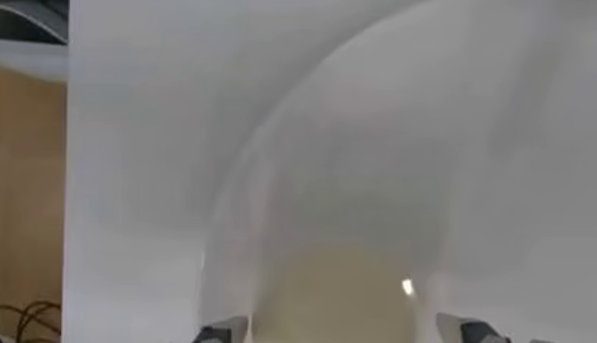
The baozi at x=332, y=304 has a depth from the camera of 9.1 inches.
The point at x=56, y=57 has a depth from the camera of 31.0 inches.
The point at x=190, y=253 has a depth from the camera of 9.8 inches.
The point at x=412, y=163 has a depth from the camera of 8.8 inches.
